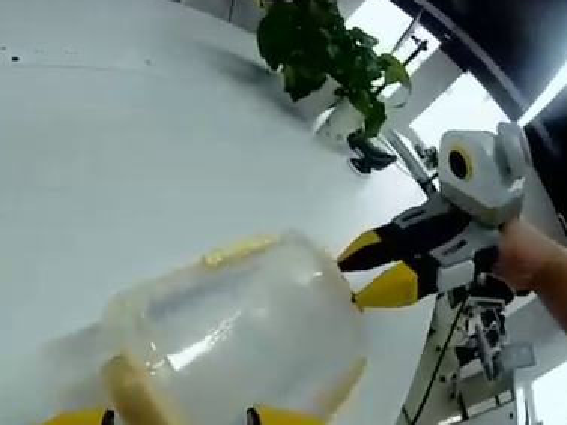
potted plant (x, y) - (334, 56)
